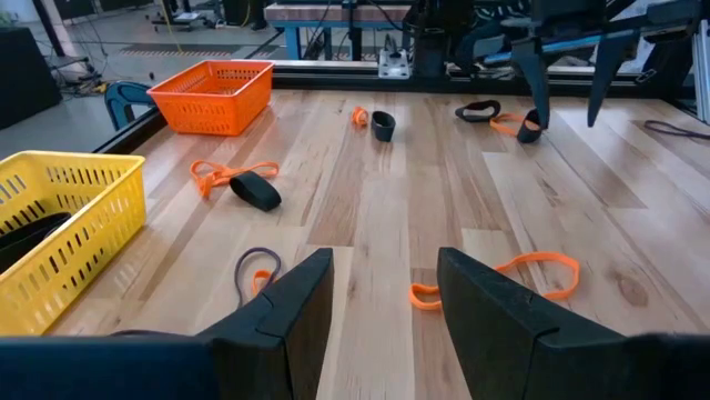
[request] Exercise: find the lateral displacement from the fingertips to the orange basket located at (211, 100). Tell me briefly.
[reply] Something like 18.4 centimeters left.
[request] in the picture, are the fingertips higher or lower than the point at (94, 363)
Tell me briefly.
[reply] The fingertips are higher in the picture.
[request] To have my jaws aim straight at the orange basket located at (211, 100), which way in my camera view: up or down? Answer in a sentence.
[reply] Nudge it up.
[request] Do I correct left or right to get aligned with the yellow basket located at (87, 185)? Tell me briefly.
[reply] Easy: left.
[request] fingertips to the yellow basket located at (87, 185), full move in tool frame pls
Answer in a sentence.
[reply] It's 23.9 centimeters left, 3.3 centimeters down and 19.1 centimeters forward in the gripper's frame.
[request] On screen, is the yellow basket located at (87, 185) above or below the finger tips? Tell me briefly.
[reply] The yellow basket located at (87, 185) appears above the finger tips in the picture.
